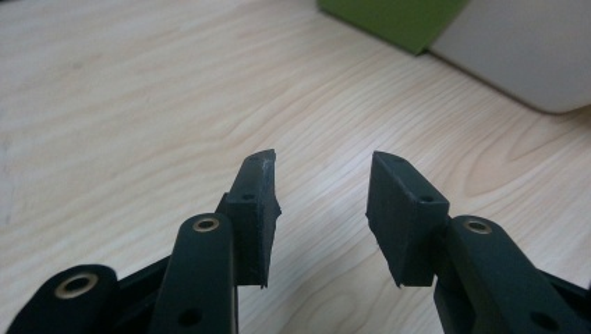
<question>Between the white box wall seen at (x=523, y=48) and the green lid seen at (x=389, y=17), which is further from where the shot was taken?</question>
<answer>green lid</answer>
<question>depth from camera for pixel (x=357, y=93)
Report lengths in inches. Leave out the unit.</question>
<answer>8.4</answer>
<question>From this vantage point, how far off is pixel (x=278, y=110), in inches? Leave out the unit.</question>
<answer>8.1</answer>
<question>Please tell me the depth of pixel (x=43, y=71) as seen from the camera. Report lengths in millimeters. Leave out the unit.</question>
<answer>251</answer>
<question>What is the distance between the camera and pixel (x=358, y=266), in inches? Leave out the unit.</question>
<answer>5.4</answer>
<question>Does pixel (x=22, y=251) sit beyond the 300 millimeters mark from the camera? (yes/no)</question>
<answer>no</answer>
